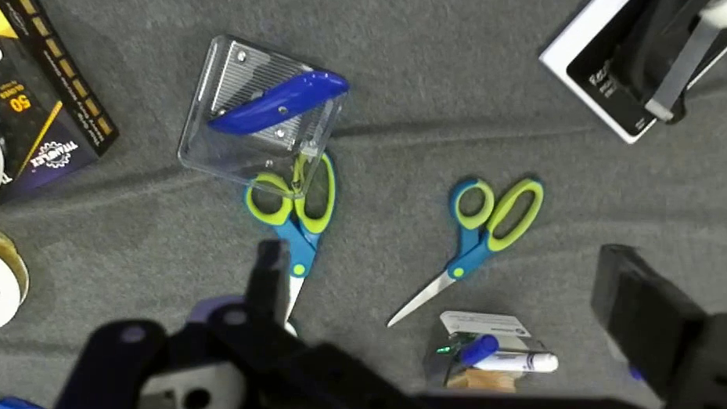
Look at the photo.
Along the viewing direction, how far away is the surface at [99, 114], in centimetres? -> Roughly 44.9cm.
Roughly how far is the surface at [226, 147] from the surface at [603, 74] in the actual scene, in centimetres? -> Estimated: 32.1cm.
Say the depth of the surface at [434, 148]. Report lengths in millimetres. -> 516mm or so.
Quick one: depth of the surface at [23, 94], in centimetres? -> About 39.5cm from the camera.
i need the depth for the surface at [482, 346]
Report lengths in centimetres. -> Roughly 49.5cm from the viewpoint.
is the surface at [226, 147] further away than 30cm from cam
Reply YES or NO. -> YES
